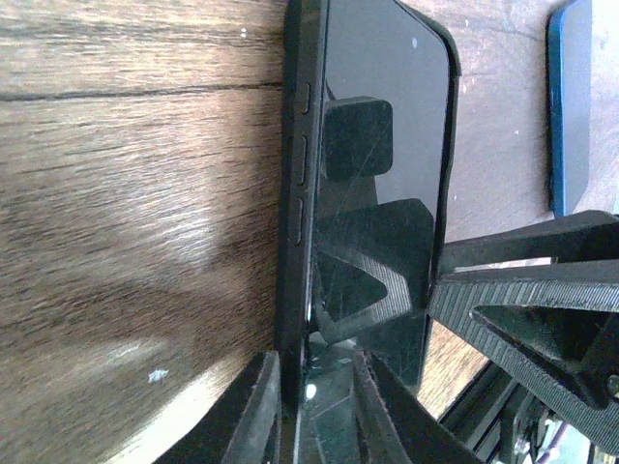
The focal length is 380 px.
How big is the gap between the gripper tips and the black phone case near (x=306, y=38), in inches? 3.3in
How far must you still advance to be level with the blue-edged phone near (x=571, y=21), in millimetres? 198mm
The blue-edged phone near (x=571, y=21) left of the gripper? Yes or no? No
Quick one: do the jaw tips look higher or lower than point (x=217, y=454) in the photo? Higher
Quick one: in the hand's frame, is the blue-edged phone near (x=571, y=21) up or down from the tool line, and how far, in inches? Up by 3.7in
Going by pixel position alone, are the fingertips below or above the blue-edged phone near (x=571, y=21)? Below
